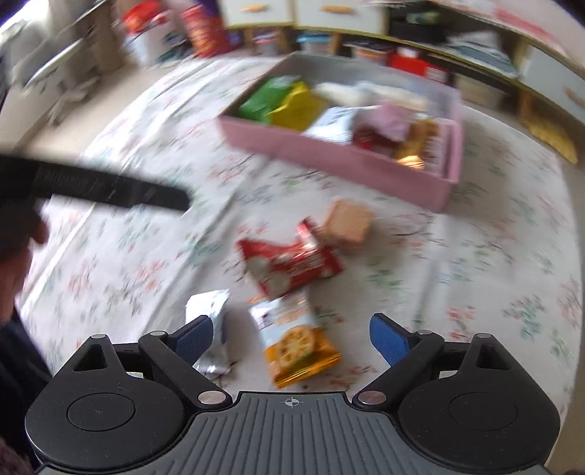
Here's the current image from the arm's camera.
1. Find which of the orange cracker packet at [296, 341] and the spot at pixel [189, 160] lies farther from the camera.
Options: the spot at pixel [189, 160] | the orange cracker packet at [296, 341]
the spot at pixel [189, 160]
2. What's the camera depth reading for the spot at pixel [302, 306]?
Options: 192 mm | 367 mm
192 mm
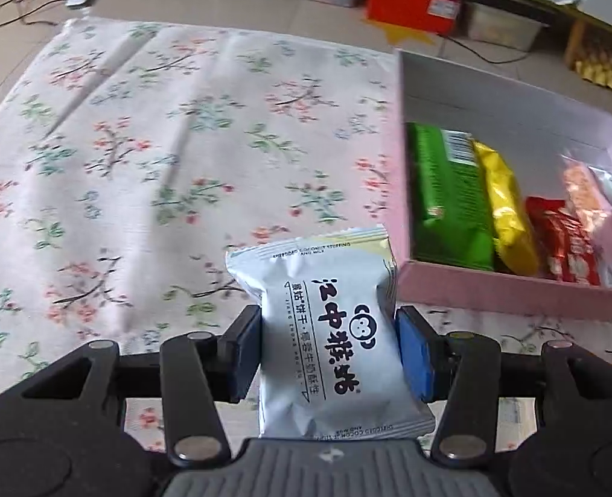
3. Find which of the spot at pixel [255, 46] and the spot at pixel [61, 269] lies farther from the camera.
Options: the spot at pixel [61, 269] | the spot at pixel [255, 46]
the spot at pixel [255, 46]
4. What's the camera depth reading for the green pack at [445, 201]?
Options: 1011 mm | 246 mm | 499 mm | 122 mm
246 mm
